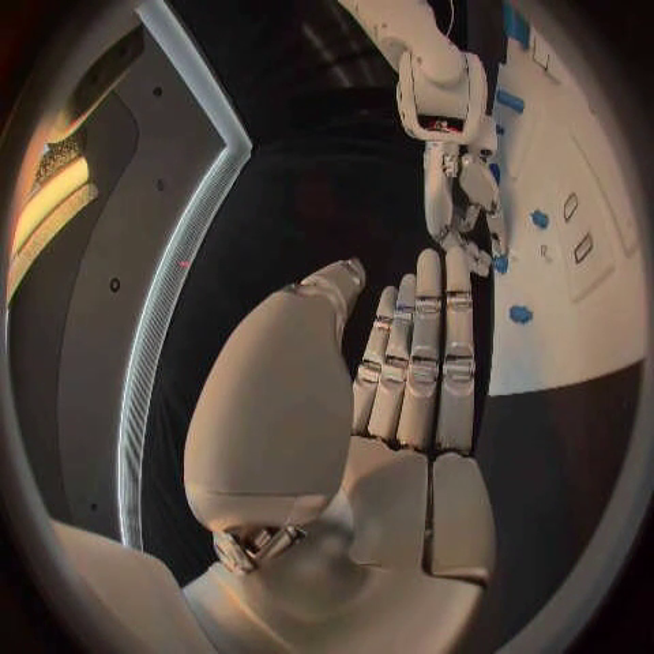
Q1. Quick check: how far is the surface at (274, 149) from the surface at (265, 165) (centimetres)?
A1. 15.1cm

Q2. Determine whether the surface at (274, 149) is located at a distance greater than 80cm from the camera. Answer yes or no.
A2. yes

Q3. Tell me the distance from the camera to the surface at (187, 190). (in centimetres)
A3. 87.4cm

